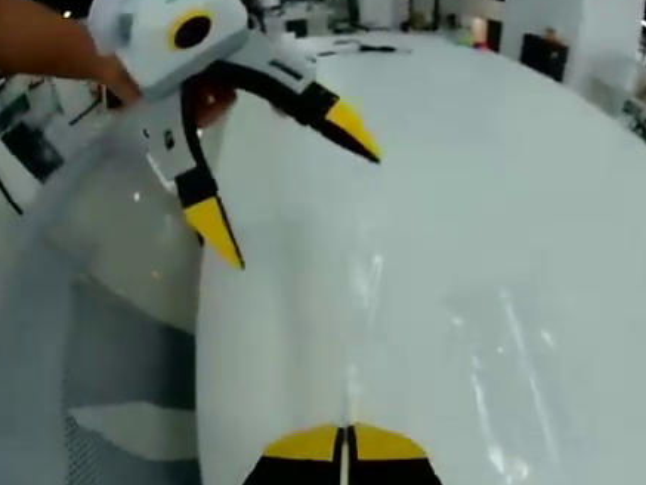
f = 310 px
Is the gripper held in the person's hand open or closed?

The gripper in the person's hand is open, with its two fingers spread apart.

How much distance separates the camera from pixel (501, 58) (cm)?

105.4

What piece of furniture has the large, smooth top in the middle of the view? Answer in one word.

Table

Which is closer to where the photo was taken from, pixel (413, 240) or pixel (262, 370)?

pixel (262, 370)

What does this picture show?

A hand holds a white and black gripper with yellow-tipped fingers over a shiny white surface, while the tips of another yellow and black gripper show at the bottom edge.

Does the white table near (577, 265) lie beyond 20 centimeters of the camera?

Yes

